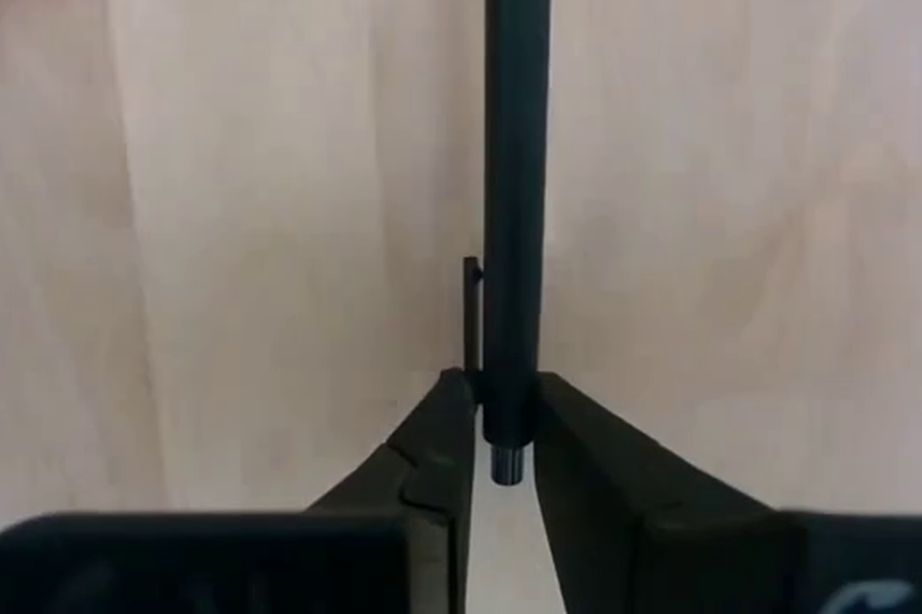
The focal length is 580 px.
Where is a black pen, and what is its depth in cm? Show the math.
Location: (518, 184)
Endpoints: (484, 227), (543, 228)
Size in pixels = √((543 − 484)² + (228 − 227)²) = 59 px
Real size ≈ 1.0 cm
Distance from the camera = focal length × real size / size in pixels = 580 × 1.0 / 59 = 9.8 cm
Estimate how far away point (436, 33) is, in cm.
11.6
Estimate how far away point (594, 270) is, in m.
0.126
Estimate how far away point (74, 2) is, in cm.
10.8
